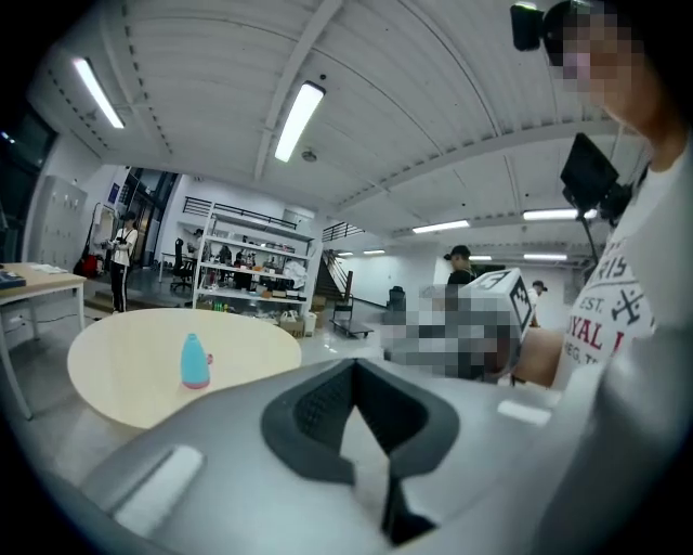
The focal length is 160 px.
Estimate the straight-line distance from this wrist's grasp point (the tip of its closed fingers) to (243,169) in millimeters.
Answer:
3797

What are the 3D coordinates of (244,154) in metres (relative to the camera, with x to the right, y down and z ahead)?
(-1.754, -2.053, 2.039)

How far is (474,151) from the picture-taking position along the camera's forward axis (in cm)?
129.6

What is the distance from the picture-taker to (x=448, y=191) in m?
2.369

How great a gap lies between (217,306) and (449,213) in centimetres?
475.5

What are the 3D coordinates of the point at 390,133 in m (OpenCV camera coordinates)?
(0.475, -1.714, 1.537)

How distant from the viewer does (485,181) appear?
1828mm

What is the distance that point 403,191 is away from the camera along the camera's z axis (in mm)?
2705

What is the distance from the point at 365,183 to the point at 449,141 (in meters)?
1.587

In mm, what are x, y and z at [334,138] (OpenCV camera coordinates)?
(-209, -1816, 1731)

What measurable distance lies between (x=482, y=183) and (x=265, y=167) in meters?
3.625

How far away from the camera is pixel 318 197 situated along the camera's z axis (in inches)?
136.90

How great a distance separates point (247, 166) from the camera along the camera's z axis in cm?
237.2

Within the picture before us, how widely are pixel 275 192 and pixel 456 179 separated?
334.9 cm

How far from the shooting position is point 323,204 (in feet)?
11.772

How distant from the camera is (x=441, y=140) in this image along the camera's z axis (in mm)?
1431

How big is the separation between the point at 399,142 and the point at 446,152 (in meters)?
0.623

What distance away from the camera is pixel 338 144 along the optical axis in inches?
72.75

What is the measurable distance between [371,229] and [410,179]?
245.8cm
